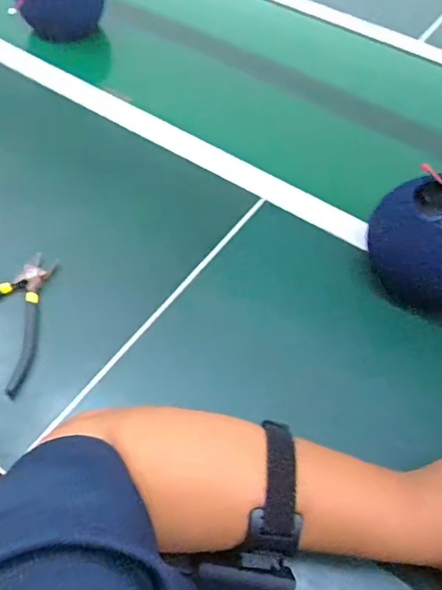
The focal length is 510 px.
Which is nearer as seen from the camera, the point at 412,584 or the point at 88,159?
the point at 412,584

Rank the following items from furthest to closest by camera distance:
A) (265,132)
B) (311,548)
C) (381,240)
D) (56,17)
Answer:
(265,132) > (56,17) > (381,240) > (311,548)

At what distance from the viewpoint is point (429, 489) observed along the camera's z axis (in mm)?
347

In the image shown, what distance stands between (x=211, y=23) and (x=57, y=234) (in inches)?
25.05

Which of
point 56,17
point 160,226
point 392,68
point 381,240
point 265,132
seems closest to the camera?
point 381,240

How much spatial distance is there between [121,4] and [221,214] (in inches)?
25.99

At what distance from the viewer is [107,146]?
67.9 cm

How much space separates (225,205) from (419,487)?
0.38 metres

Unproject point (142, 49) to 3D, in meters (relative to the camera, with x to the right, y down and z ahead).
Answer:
(-0.167, -0.520, 1.063)

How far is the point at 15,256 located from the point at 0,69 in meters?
0.33

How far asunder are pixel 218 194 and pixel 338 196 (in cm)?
43.5

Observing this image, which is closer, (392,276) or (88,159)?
(392,276)

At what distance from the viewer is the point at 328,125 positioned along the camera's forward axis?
0.93 m

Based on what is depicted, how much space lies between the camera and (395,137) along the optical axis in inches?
33.60

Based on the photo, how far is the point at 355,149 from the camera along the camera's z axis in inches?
36.31

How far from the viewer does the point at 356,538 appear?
14.22 inches

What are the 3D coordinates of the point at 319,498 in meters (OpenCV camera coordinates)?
(0.071, 0.147, 0.374)

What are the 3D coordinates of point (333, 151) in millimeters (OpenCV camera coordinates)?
(211, -273, 956)

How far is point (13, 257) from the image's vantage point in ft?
1.87

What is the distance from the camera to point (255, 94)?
100.8 centimetres

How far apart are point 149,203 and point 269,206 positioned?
0.15 m

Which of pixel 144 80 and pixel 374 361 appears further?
pixel 144 80

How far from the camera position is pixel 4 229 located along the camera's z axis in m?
0.59
